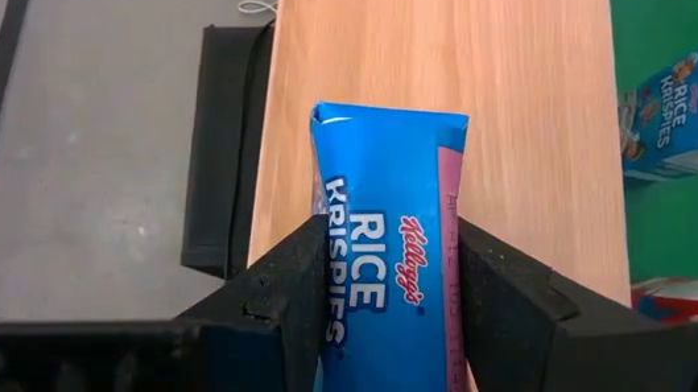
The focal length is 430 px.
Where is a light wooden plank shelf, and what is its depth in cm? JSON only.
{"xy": [450, 49], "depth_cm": 25.9}
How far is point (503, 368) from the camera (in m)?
0.07
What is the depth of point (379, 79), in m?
0.26
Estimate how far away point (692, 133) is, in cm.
28.1
